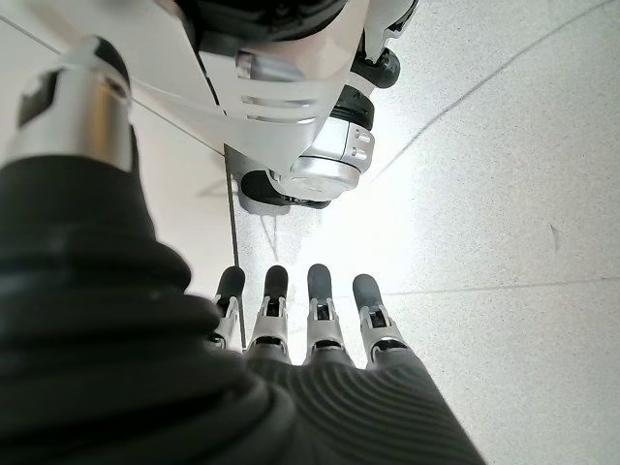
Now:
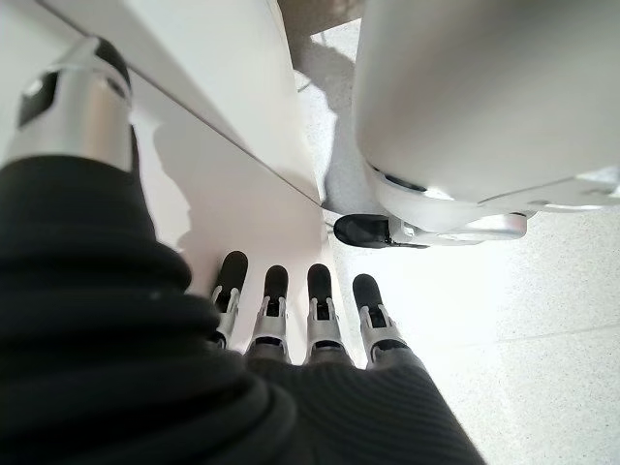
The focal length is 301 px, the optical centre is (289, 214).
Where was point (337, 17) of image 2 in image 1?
out of view
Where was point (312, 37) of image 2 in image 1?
out of view
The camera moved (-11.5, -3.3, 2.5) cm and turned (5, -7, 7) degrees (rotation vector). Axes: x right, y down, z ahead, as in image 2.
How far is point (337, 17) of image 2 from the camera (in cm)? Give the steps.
Match in image 1: out of view, so can't triangulate
Depth ≈ 68.2 cm
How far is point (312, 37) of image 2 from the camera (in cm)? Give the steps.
Match in image 1: out of view, so can't triangulate
Depth ≈ 69.1 cm
